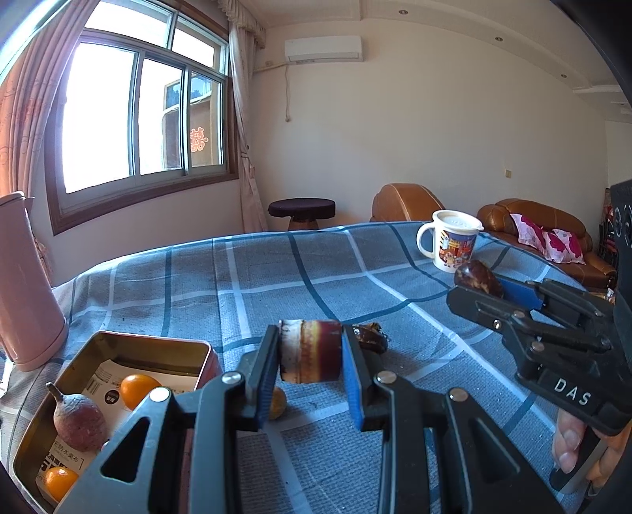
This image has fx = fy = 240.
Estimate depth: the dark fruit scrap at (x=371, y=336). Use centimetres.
Depth: 20.7 centimetres.
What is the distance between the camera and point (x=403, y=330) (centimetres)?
That's 25.8 centimetres.
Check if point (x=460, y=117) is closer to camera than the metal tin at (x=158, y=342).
No
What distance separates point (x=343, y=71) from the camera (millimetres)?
Estimated at 1814 millimetres.
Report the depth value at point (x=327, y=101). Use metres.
I'd estimate 1.992 metres.
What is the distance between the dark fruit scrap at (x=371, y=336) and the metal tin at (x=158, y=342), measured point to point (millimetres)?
The distance is about 193 millimetres.
